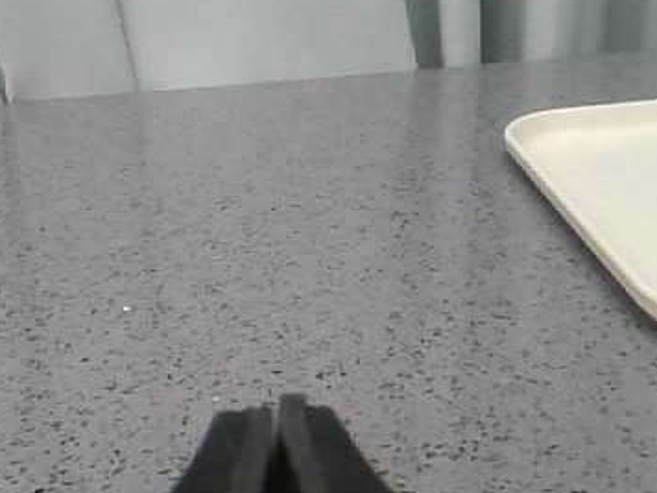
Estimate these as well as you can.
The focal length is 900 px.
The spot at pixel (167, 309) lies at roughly 31.6 cm from the camera.
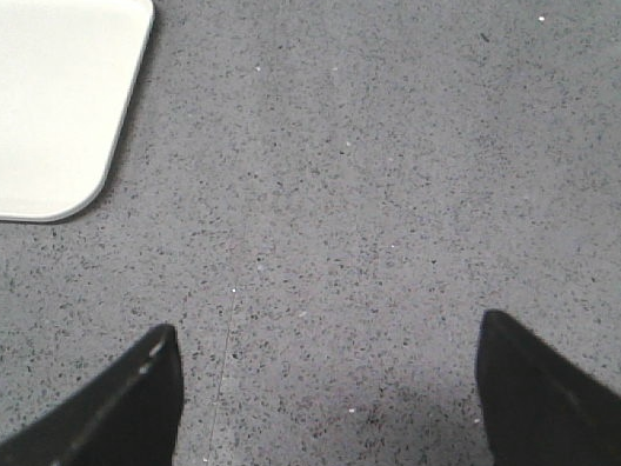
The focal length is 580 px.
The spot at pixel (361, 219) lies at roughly 37.1 cm from the camera.
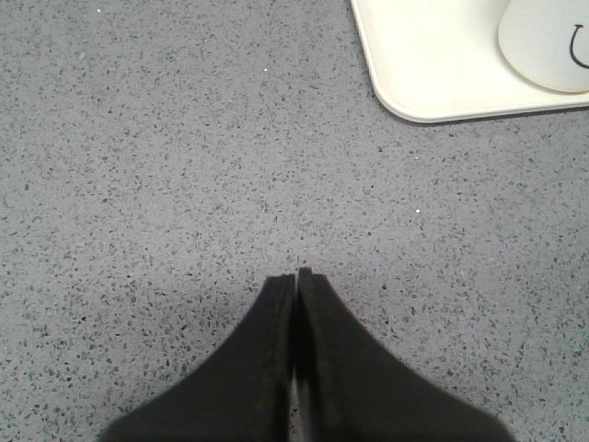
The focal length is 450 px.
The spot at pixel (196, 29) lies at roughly 33.0 cm from the camera.
